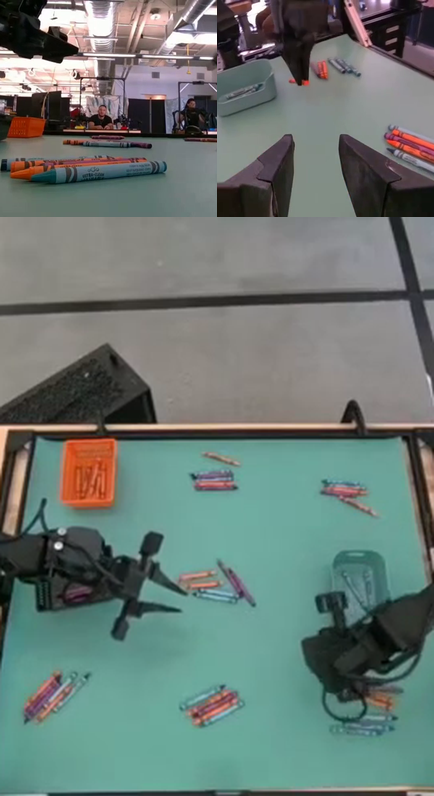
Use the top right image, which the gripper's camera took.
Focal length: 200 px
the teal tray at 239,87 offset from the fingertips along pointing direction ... 378 mm
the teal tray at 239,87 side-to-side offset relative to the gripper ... left 157 mm
